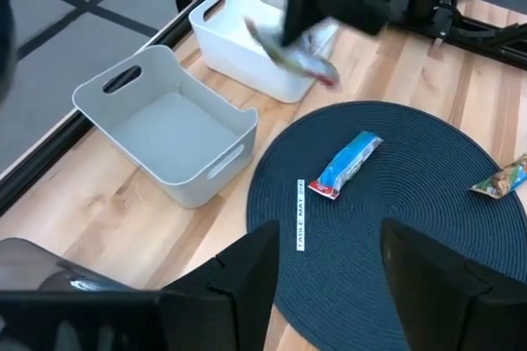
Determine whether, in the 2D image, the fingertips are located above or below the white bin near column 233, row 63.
below
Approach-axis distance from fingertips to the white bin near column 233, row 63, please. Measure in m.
roughly 0.410 meters
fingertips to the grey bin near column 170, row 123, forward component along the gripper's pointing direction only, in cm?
roughly 35.9 centimeters
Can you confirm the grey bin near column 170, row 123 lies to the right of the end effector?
no
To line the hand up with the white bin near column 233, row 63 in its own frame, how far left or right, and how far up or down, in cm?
left 11.8 centimeters, then up 5.6 centimeters
